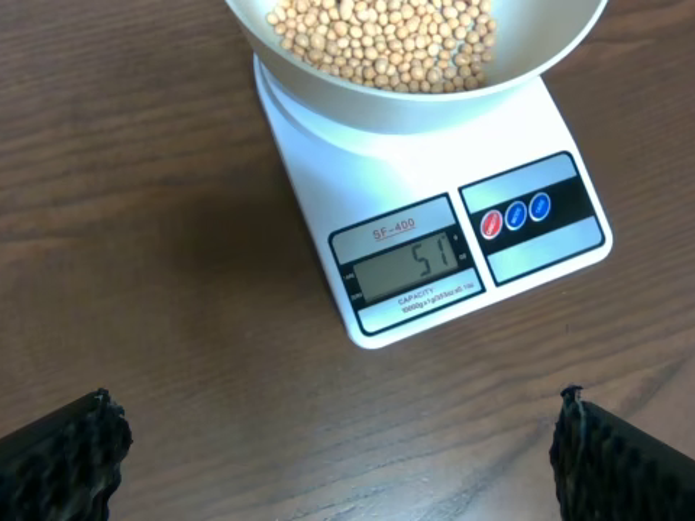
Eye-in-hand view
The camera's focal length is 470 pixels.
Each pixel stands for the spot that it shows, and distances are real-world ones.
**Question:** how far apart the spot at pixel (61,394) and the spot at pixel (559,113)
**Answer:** about 31.7 cm

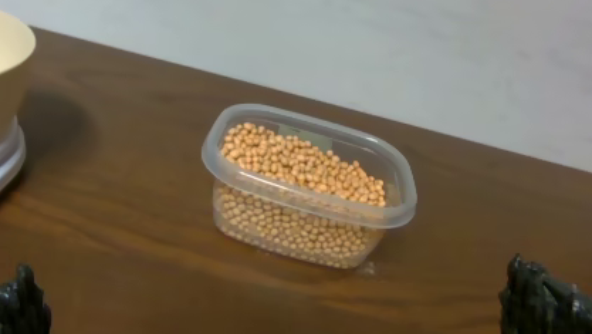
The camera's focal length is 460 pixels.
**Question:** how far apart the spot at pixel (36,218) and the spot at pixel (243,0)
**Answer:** about 36.1 cm

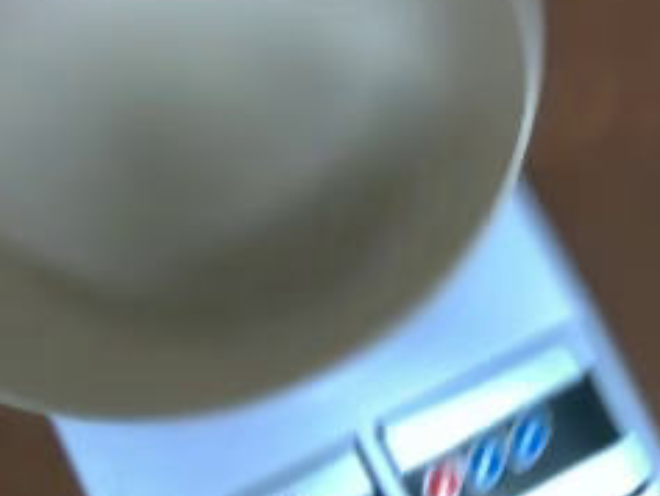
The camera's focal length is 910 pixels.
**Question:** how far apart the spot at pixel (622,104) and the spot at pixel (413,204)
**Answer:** about 10.5 cm

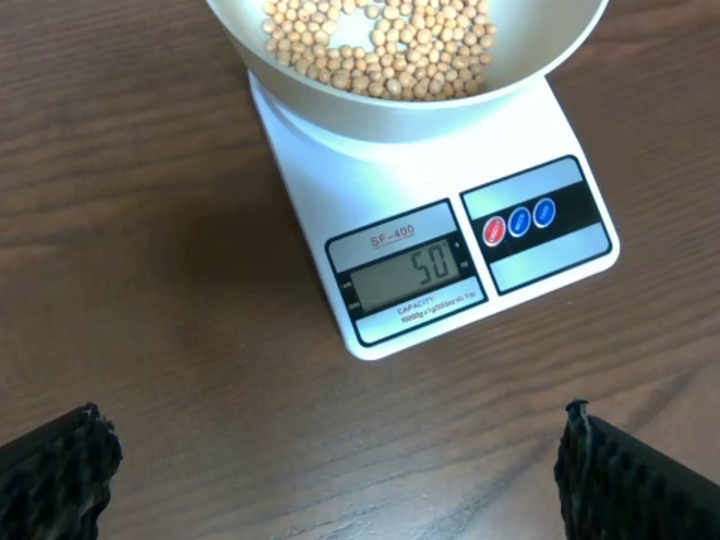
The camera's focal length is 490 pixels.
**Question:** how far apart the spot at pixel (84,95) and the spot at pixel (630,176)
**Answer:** about 31.2 cm

